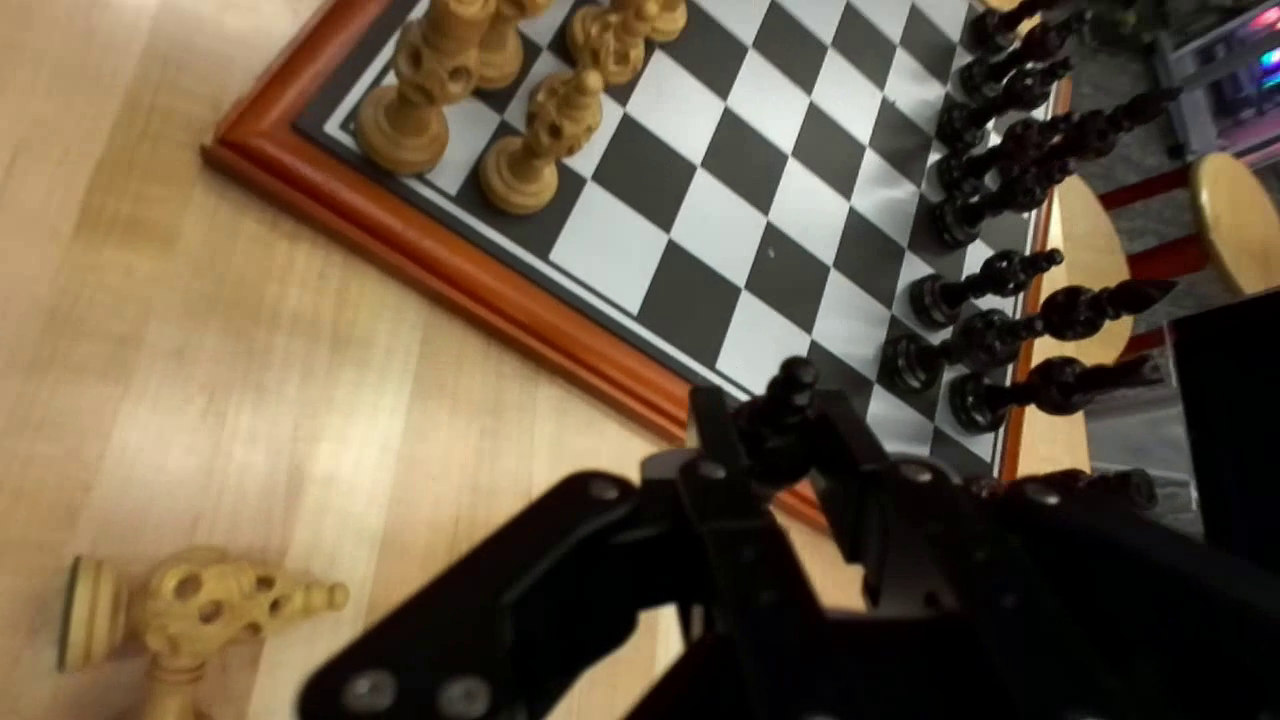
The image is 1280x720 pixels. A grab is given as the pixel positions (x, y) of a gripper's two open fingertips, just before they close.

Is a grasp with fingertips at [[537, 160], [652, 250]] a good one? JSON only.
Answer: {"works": false, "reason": "finger_hits_object"}

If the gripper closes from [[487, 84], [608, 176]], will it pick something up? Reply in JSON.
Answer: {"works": true}

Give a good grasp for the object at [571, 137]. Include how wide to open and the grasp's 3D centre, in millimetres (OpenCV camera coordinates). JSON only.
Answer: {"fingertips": [[484, 99], [595, 186]], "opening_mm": 45, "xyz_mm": [-33, -72, 244]}

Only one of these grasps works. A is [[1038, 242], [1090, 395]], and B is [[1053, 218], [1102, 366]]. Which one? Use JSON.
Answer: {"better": "B", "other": "slips"}

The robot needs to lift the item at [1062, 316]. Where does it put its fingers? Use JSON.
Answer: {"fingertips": [[1012, 221], [1121, 345]]}

